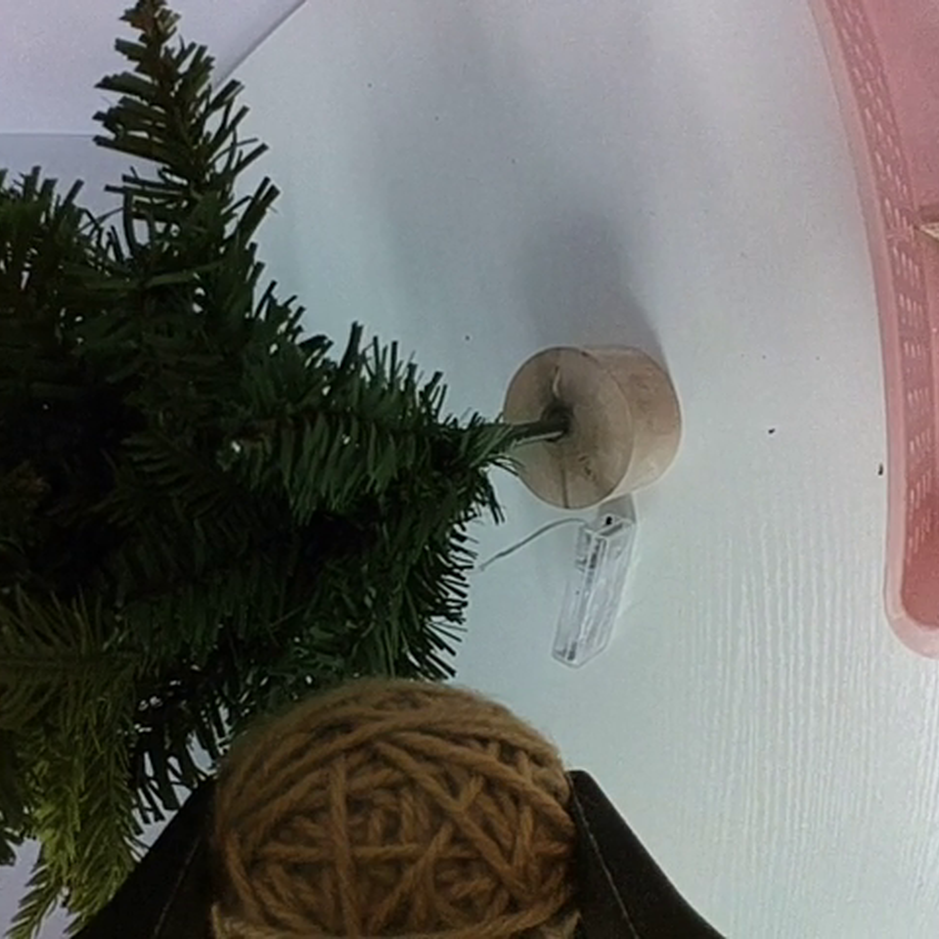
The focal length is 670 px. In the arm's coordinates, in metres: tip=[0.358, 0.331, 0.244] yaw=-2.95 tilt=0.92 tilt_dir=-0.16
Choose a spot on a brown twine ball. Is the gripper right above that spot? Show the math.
Brown twine ball: pixel (398, 806)
Going straight down, the gripper lands at: (837, 520)
Gap right in the picture ~ 0.016 m (measured in the arm's xy plane; from this camera angle, the point appears left of the landing spot)
Gap up in the picture ~ 0.017 m (measured in the arm's xy plane; from this camera angle, the point appears below the landing spot)
Picture right, in the arm's axes = (cos(yaw), sin(yaw)) = (cos(-2.95), sin(-2.95)) = (-0.982, -0.190)
Picture up, in the arm's axes = (-sin(yaw), cos(yaw)) = (0.190, -0.982)
Move = gap right * picture right + gap up * picture up = 0.016 * (-0.982, -0.190) + 0.017 * (0.190, -0.982) = (-0.012, -0.020) m
Target = tip + move = (0.358, 0.331) + (-0.012, -0.020) = (0.346, 0.311) m
Length of the move = sqrt((-0.012)**2 + (-0.020)**2) = 0.023 m
Lined up (within 0.02 m)? 0.023 >= 0.02, so no
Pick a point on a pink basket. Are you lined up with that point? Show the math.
Pink basket: pixel (928, 96)
Going straight down, the gripper lands at: (837, 520)
Gap right in the picture ~ 0.043 m
Gap up in the picture ~ 0.177 m
Picture right, in the arm's axes = (cos(yaw), sin(yaw)) = (cos(-2.95), sin(-2.95)) = (-0.982, -0.190)
Picture up, in the arm's axes = (-sin(yaw), cos(yaw)) = (0.190, -0.982)
Move = gap right * picture right + gap up * picture up = 0.043 * (-0.982, -0.190) + 0.177 * (0.190, -0.982) = (-0.009, -0.182) m
Target = tip + move = (0.358, 0.331) + (-0.009, -0.182) = (0.349, 0.149) m
Length of the move = sqrt((-0.009)**2 + (-0.182)**2) = 0.182 m
Lined up (within 0.02 m)? 0.182 >= 0.02, so no
